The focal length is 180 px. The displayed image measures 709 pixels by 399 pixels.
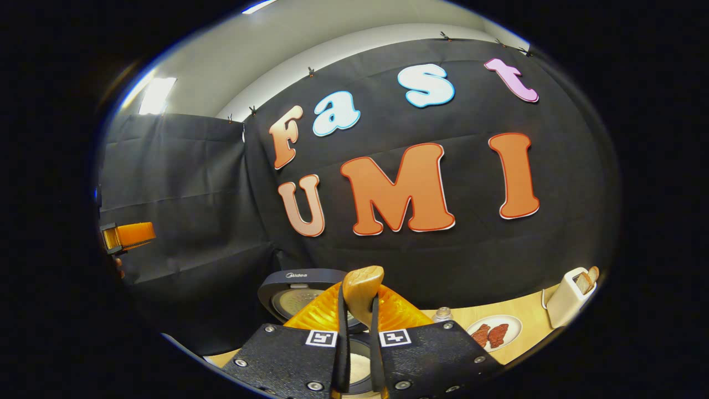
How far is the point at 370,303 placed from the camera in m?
0.108

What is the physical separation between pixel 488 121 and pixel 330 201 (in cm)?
66.6

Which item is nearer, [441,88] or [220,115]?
[441,88]

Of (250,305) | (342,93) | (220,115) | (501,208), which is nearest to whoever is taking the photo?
(501,208)

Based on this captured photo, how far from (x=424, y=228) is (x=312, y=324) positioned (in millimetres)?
516

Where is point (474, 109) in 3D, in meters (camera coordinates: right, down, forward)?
(0.386, -0.349, 0.399)

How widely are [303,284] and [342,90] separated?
775 mm

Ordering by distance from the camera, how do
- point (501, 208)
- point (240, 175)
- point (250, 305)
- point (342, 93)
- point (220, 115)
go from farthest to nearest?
point (220, 115) > point (240, 175) > point (250, 305) > point (342, 93) > point (501, 208)

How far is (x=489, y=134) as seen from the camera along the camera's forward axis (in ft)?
1.296

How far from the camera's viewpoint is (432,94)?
1.486 feet

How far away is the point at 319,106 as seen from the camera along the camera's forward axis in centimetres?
66.4

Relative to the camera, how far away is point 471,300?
467 millimetres

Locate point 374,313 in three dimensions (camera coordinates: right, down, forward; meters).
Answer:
(0.011, 0.076, 0.088)

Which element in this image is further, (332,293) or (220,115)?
(220,115)

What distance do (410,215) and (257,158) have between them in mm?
920

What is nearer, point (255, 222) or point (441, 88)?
point (441, 88)

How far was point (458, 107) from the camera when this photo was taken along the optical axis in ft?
1.390

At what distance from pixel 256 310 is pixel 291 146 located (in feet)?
3.339

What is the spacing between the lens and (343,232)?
2.245 ft

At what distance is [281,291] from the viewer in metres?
0.254

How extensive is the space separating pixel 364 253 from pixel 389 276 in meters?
0.143

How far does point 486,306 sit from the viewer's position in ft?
1.383

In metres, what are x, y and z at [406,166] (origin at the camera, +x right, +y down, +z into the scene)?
(0.157, -0.132, 0.526)
